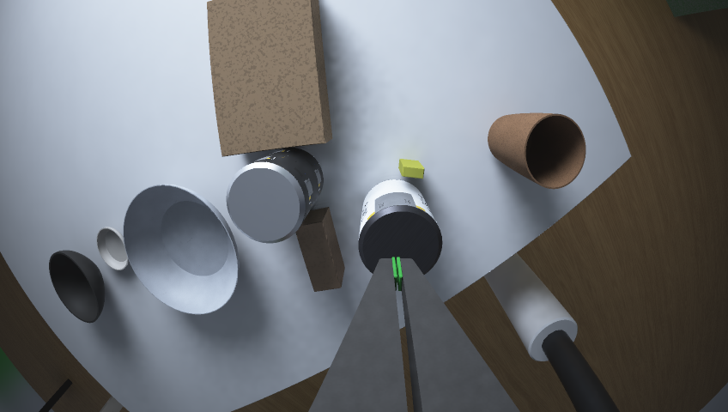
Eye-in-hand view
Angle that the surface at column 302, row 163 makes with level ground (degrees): 90
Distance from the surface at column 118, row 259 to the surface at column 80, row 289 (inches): 5.7
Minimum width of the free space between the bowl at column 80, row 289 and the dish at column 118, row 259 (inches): 0.9
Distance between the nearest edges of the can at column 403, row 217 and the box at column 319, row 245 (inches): 1.5
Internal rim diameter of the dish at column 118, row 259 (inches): 2.7
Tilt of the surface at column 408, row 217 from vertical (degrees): 90
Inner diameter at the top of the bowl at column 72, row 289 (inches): 5.1
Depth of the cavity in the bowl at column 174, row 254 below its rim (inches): 1.9
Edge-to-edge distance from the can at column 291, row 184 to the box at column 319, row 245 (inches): 0.2
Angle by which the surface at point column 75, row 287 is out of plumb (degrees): 40
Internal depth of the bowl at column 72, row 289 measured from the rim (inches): 2.2
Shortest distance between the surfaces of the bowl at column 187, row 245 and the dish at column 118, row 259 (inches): 2.0
